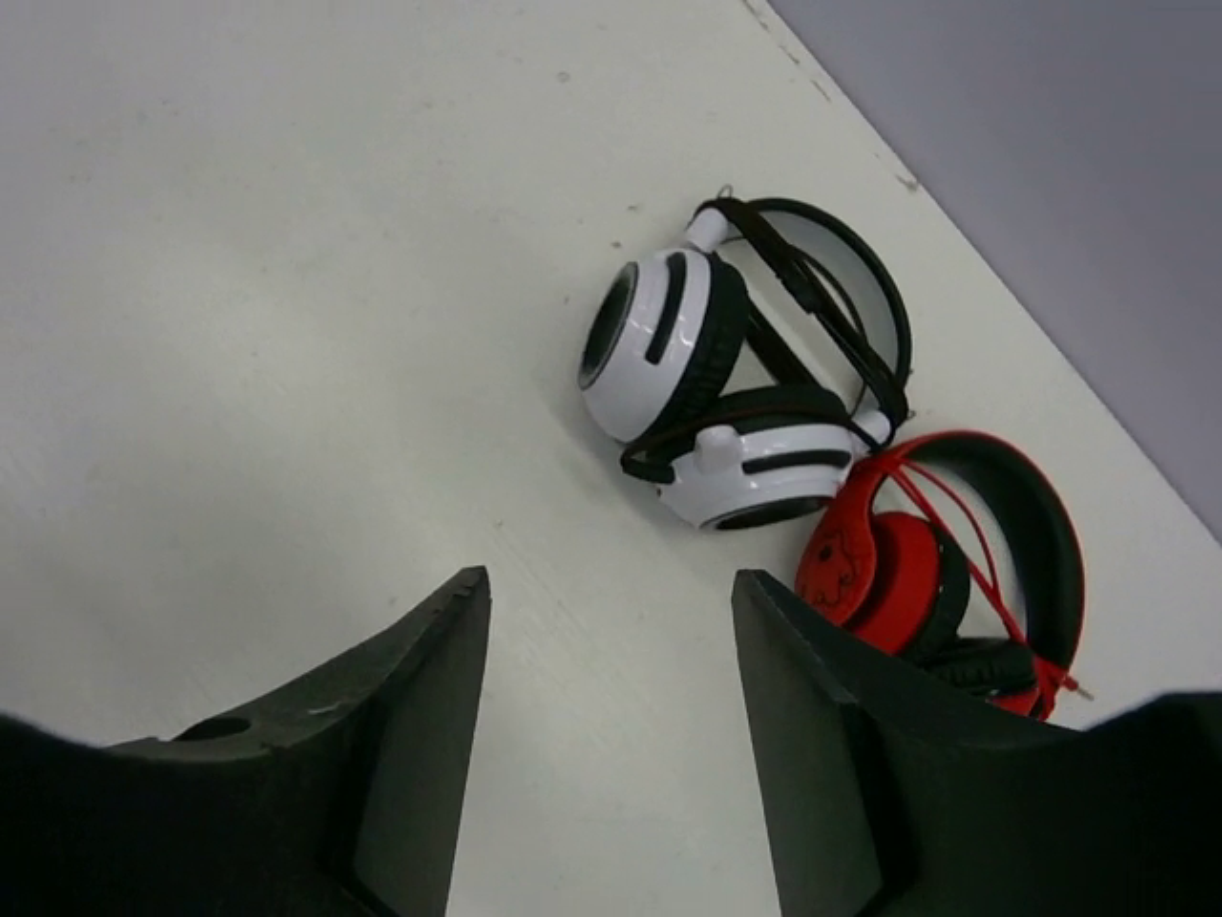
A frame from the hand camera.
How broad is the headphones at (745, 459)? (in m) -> around 0.134 meters
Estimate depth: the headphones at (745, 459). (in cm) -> around 32.8 centimeters
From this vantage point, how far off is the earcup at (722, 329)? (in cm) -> around 32.9 centimeters
